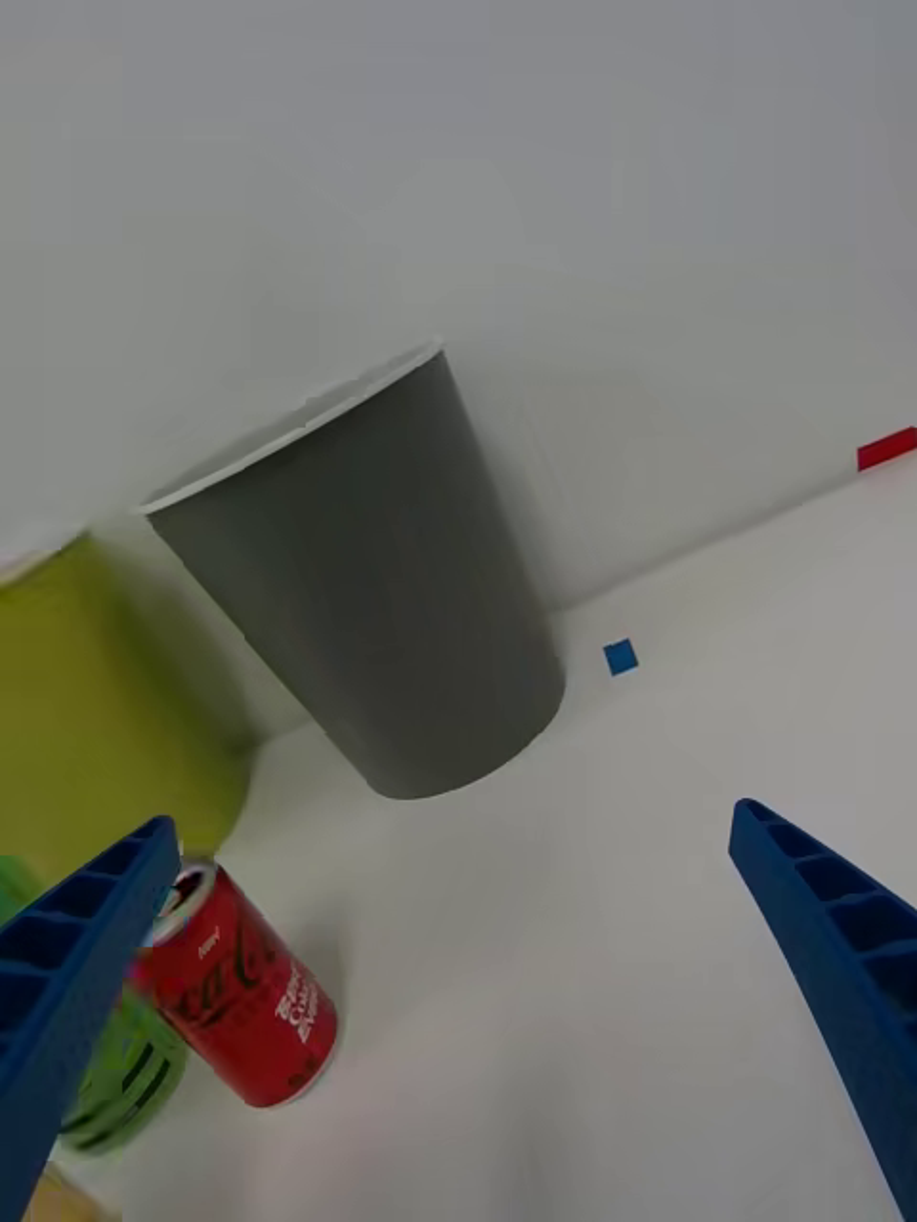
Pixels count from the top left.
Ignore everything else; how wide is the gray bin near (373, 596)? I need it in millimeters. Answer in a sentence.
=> Width-wise, the gray bin near (373, 596) comes in at 166 millimeters.
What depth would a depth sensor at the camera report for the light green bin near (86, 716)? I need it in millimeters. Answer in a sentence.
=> The z-distance from the camera to the light green bin near (86, 716) is 462 millimeters.
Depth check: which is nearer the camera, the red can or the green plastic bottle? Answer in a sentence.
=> Comparing the red can and the green plastic bottle, the smaller distance from the camera belongs to the red can.
